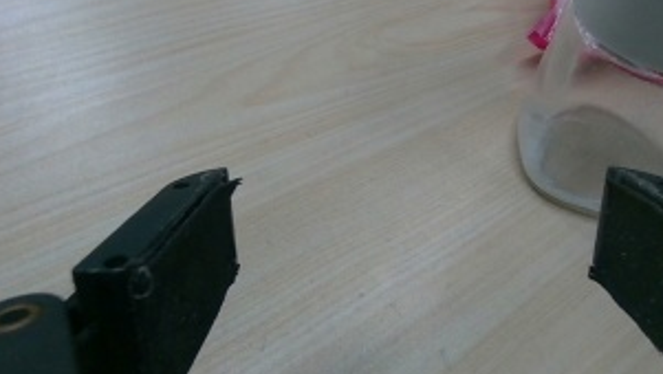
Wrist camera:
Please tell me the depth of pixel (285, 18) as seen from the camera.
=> roughly 0.257 m
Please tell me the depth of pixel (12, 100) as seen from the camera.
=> roughly 0.201 m
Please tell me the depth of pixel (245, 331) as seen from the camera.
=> roughly 0.144 m
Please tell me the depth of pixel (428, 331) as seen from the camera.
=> roughly 0.147 m
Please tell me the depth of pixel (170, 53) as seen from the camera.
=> roughly 0.228 m
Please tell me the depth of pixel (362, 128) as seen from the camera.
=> roughly 0.204 m
